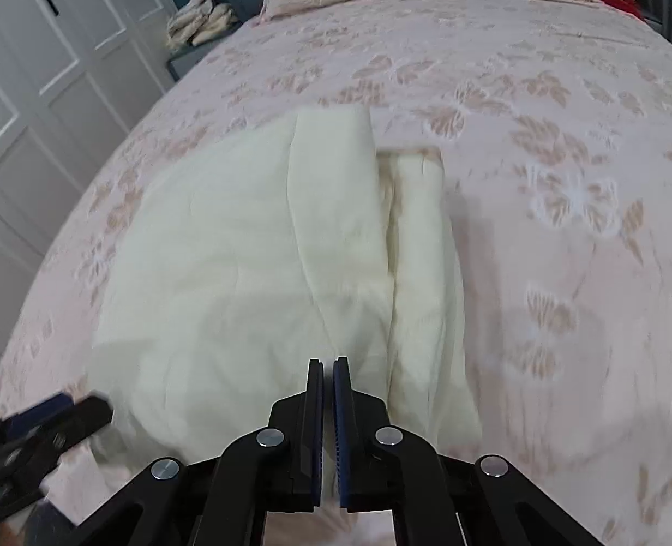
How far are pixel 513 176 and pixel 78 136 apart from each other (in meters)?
1.535

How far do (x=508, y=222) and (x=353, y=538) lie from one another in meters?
0.281

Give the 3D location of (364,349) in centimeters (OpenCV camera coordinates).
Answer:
(1.3, 3.5, 15.1)

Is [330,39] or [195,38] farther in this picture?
[195,38]

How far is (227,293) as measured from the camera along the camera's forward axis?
180mm

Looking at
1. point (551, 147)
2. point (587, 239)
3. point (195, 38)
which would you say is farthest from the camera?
point (195, 38)

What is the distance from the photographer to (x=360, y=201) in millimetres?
184

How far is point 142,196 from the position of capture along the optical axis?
0.483 meters

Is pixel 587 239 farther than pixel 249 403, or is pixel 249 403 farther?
pixel 587 239

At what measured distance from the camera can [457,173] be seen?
32.6cm

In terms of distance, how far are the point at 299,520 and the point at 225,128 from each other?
22.56 inches

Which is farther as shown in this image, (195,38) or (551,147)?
(195,38)

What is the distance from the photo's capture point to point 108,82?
44.81 inches

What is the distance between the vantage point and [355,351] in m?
0.150

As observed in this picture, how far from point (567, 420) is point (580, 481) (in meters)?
0.046

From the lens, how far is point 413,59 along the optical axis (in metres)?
0.524

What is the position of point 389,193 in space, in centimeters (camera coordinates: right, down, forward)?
(3.2, -4.7, 19.8)

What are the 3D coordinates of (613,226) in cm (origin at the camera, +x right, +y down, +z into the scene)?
(26.5, -4.8, 24.0)

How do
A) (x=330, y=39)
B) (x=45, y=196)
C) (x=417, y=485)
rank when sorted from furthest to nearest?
(x=45, y=196)
(x=330, y=39)
(x=417, y=485)

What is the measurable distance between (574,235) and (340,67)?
52.8cm

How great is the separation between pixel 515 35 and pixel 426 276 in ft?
2.417

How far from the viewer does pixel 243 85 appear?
654 mm

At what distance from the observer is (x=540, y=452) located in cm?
16.7
